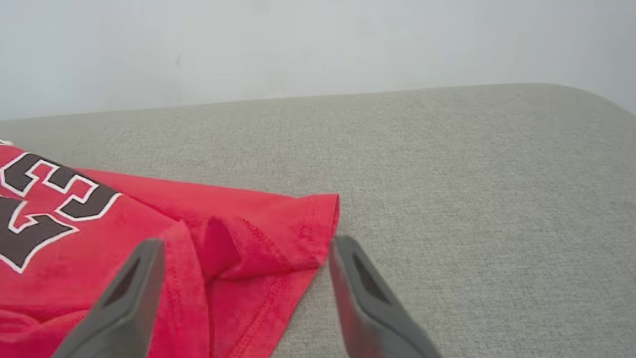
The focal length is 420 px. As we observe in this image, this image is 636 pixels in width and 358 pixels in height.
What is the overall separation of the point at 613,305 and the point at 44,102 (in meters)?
0.706

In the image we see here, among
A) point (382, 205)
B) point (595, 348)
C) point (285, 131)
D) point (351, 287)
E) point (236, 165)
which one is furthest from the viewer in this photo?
point (285, 131)

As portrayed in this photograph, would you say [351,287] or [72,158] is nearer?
[351,287]

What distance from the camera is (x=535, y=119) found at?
1.312ft

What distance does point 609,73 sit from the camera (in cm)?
66.3

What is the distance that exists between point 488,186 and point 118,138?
303mm

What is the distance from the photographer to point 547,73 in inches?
25.77

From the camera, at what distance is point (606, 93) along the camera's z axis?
677mm

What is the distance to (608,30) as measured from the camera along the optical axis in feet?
2.071

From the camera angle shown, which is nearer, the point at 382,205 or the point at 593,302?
the point at 593,302

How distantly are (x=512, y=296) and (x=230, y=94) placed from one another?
19.71 inches

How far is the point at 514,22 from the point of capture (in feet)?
2.015

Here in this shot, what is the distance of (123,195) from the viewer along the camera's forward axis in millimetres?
250

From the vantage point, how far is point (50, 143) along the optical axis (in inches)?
13.77

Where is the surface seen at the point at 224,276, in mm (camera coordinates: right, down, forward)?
(-49, 51, 210)

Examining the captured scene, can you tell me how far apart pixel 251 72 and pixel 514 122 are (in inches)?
14.15

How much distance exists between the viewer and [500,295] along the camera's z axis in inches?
8.57

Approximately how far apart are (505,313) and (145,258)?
0.182 m

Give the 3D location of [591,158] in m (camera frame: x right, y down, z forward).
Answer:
(0.203, -0.013, 0.338)

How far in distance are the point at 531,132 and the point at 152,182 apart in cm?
30.7

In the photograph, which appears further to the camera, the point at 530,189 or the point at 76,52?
the point at 76,52

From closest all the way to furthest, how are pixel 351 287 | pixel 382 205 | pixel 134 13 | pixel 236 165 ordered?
pixel 351 287
pixel 382 205
pixel 236 165
pixel 134 13

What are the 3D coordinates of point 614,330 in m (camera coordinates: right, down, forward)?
(0.141, 0.073, 0.204)
